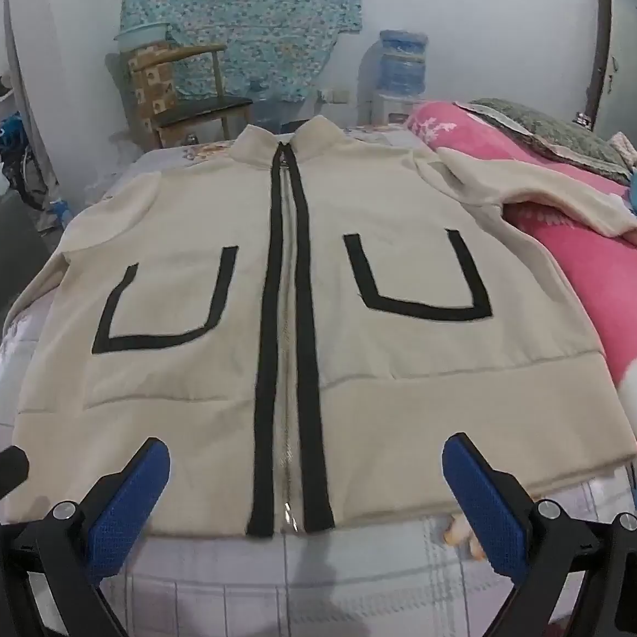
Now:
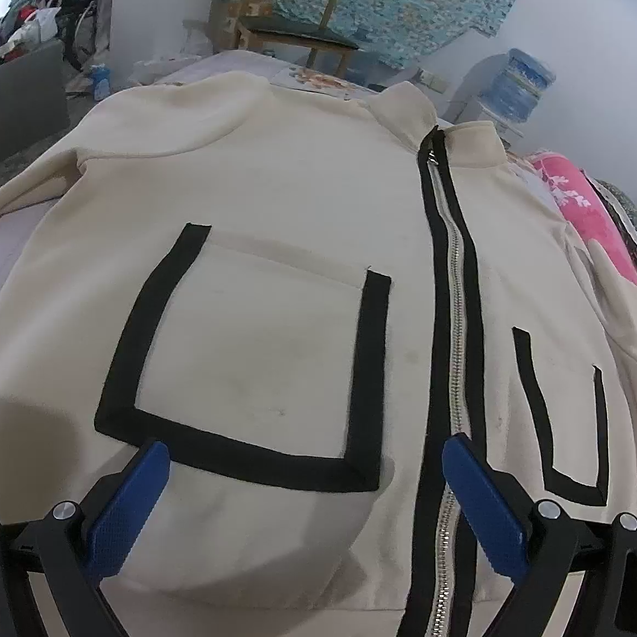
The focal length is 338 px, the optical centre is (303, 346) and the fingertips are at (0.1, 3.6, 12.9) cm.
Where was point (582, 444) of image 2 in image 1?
[434, 281]
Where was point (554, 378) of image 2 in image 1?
[388, 250]
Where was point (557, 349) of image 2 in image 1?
[397, 233]
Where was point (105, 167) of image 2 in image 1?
[81, 256]
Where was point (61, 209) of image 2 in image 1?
[65, 284]
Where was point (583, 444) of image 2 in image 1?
[436, 281]
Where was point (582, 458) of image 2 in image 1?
[437, 290]
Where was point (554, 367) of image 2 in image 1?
[392, 245]
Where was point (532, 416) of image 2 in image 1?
[354, 276]
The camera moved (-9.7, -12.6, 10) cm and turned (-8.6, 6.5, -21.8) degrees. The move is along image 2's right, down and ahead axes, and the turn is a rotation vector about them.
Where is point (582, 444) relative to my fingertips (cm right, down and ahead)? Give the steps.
In image 1: (434, 281)
Lens distortion: too large to triangulate
Estimated depth: about 16.5 cm
Right of the camera: about 19.1 cm
Down from the camera: about 6.7 cm
From the fingertips = (right, down, depth) - fingertips = (19.1, 6.7, 16.5) - (0.1, 3.6, 12.9) = (19.0, 3.1, 3.6) cm
If I closed now, would that point be between the fingertips? no
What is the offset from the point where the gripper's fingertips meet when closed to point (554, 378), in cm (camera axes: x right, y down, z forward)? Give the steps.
In image 1: (388, 250)
Lens distortion: too large to triangulate
Estimated depth: about 18.5 cm
Right of the camera: about 17.3 cm
Down from the camera: about 2.1 cm
From the fingertips = (right, down, depth) - fingertips = (17.3, 2.1, 18.5) - (0.1, 3.6, 12.9) = (17.2, -1.5, 5.6) cm
If I closed now, would that point be between the fingertips? no
